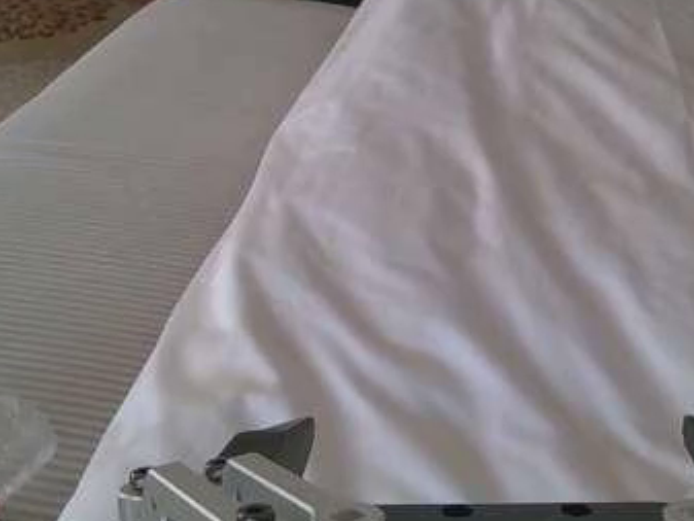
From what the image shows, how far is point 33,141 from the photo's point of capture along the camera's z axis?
1.075 metres

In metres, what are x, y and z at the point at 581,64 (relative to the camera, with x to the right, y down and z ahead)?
(0.267, -0.224, 0.895)

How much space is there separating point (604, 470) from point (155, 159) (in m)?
0.748

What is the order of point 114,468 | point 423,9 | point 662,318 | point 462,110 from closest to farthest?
point 114,468, point 662,318, point 462,110, point 423,9

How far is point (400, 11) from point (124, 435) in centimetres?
73.9

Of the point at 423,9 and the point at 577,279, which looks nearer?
the point at 577,279

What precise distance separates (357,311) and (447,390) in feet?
0.296

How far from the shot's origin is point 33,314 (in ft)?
2.657

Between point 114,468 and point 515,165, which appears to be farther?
point 515,165

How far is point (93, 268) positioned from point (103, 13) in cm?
198.9

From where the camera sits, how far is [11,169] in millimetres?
1018

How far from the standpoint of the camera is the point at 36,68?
7.547 feet

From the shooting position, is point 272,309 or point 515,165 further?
point 515,165

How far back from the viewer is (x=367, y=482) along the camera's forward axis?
0.437 metres

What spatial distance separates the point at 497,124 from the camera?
78.4cm

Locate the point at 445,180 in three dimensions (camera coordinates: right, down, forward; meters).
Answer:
(0.086, -0.069, 0.692)

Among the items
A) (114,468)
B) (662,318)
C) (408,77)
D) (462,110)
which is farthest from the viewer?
(408,77)

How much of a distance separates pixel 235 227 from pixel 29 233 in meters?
0.333

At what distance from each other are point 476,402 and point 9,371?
454 mm

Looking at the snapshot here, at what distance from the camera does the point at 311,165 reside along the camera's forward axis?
741 mm

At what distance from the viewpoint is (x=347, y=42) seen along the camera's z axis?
105.4 cm

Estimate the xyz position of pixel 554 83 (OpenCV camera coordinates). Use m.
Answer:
(0.228, -0.194, 0.864)

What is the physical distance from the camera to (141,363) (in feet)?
2.500
